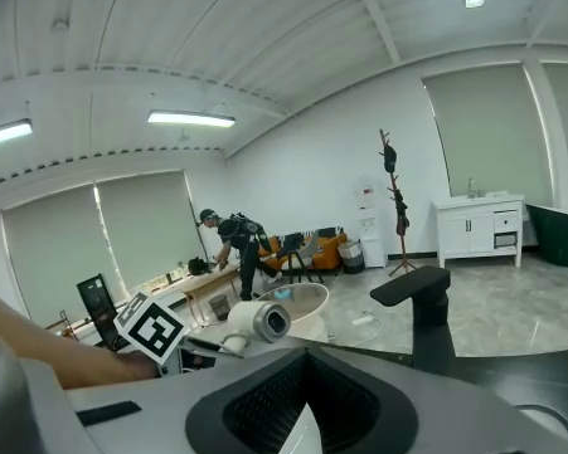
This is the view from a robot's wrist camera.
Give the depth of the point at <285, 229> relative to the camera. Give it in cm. roughly 363.1 cm
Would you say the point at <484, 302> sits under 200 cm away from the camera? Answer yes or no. yes
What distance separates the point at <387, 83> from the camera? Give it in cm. roughly 208.7 cm
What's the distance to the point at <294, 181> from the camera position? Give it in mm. roughly 3298 mm
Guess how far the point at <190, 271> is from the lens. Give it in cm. roughly 324.4 cm
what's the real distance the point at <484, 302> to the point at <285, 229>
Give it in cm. roughly 315.8 cm
